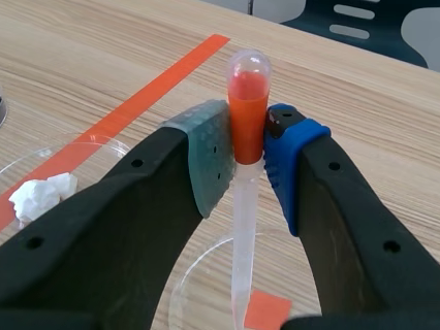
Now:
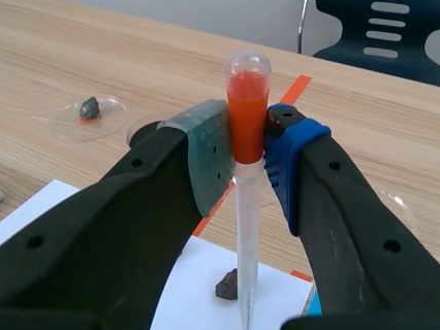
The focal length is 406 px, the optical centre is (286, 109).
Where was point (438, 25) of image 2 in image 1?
[419, 2]
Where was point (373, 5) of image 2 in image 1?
out of view
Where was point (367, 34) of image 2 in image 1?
[334, 8]
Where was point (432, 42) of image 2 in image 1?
[409, 24]
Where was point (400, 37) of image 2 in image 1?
[373, 15]
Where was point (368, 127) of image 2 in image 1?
hidden
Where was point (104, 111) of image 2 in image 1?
out of view
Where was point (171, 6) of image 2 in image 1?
out of view
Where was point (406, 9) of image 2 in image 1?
out of view
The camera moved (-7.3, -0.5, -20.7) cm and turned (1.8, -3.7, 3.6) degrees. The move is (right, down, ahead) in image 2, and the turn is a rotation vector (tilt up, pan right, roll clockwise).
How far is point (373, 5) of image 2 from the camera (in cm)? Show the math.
Match in image 1: out of view, so can't triangulate
Depth by eye ≈ 118.0 cm
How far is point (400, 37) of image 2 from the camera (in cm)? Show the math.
Match in image 1: (373, 15)
Lens distortion: small
Corrected for the turn = (373, 15) rotated by (-1.8, 3.7, -3.6) degrees = (394, 21)
Shift in y = 21 - 37 = -16 px
Pixels from centre = 21 - 109 = -88 px
Depth = (focal length × move down - pixels from centre × move ahead) / shift = (406 × (-0.5) - (-88) × (-20.7)) / (-16) = (-203 - 1821.6) / (-16) = -2024.6 / (-16) = 126.5 cm
